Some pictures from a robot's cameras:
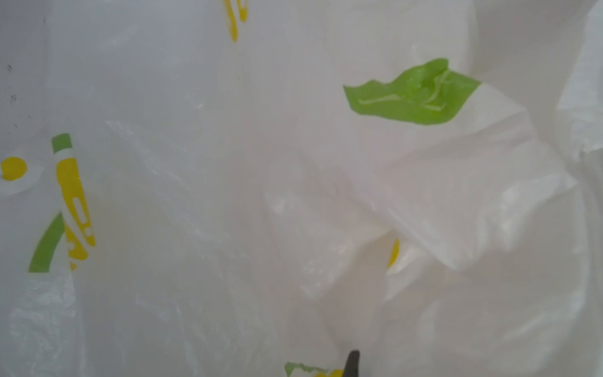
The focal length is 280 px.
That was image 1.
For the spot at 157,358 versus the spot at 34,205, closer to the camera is the spot at 157,358.
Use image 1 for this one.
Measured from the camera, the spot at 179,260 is 21 cm away.
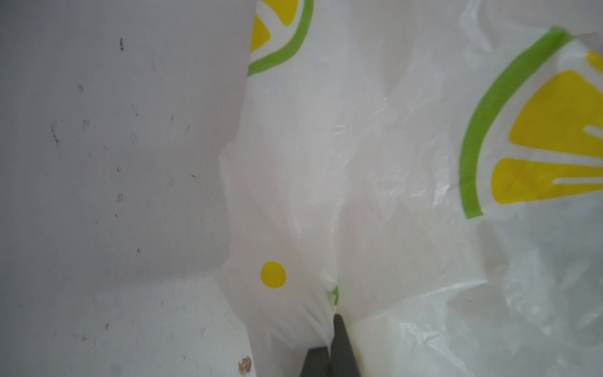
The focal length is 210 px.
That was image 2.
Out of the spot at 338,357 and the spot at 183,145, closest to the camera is the spot at 338,357.
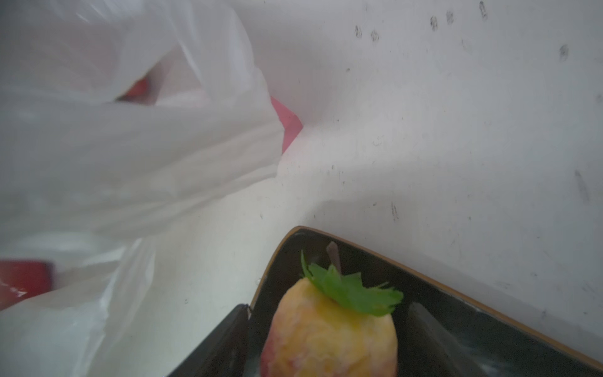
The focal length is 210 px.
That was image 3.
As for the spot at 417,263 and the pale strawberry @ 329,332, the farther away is the spot at 417,263.
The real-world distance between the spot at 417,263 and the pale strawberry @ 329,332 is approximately 7 cm.
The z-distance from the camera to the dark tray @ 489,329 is 9 cm.
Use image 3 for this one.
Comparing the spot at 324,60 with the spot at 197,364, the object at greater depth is the spot at 324,60.
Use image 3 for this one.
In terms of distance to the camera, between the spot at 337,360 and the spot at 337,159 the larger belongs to the spot at 337,159.
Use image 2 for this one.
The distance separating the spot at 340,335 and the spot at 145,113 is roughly 23 cm.
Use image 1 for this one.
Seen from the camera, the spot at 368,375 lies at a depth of 7 cm.
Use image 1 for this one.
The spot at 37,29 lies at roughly 29 cm from the camera.
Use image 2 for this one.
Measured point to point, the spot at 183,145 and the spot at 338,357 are 20 cm apart.
